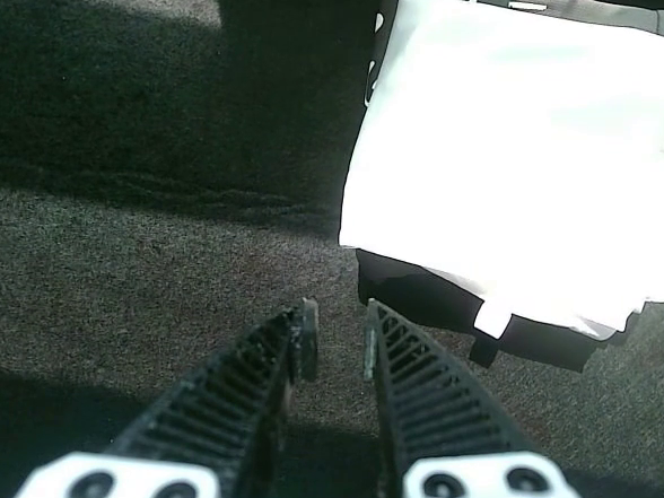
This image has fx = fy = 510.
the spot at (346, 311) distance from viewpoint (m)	0.30
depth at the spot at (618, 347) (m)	0.31
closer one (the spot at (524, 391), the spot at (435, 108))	spot at (435, 108)
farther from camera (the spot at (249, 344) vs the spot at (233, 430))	spot at (249, 344)
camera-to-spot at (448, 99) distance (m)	0.23
